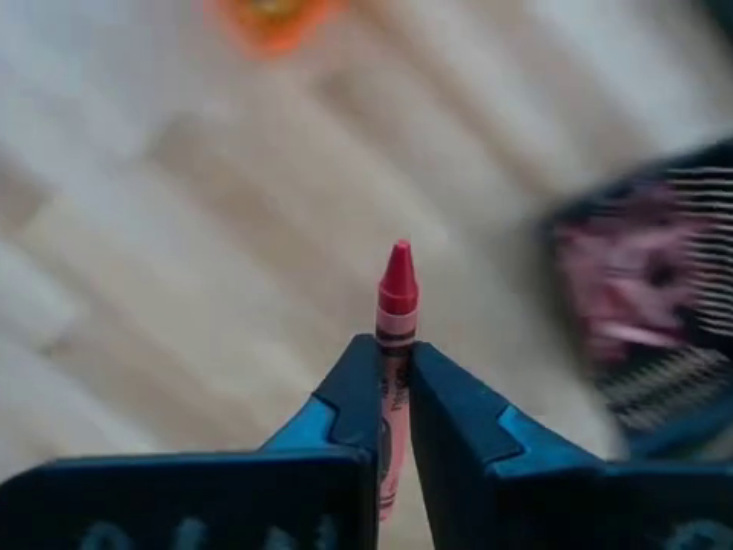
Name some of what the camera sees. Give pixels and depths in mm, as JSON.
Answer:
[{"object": "red crayon", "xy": [396, 307], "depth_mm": 96}, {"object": "black basket", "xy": [655, 307], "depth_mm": 296}]

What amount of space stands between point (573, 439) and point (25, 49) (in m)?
0.403

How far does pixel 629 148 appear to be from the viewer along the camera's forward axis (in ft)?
0.973

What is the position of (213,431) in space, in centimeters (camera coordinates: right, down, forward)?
(-9.7, 9.9, 31.0)

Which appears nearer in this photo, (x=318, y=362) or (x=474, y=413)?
(x=474, y=413)

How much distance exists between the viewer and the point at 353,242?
0.953 feet

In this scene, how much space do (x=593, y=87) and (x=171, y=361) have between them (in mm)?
294

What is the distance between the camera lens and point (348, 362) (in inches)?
3.59

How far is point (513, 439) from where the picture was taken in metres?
0.065

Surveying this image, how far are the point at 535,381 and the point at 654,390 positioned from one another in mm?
69

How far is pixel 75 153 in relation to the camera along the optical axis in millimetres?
260

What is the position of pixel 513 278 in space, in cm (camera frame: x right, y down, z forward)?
(9.1, 0.2, 30.9)

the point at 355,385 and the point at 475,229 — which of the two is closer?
the point at 355,385

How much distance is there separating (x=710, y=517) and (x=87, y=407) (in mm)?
329

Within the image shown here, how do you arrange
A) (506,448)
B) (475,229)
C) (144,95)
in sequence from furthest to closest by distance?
(475,229) → (144,95) → (506,448)

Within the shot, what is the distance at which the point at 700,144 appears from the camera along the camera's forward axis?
30.0cm

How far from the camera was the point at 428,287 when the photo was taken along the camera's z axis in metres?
0.303

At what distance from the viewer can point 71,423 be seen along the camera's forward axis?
29.7 cm
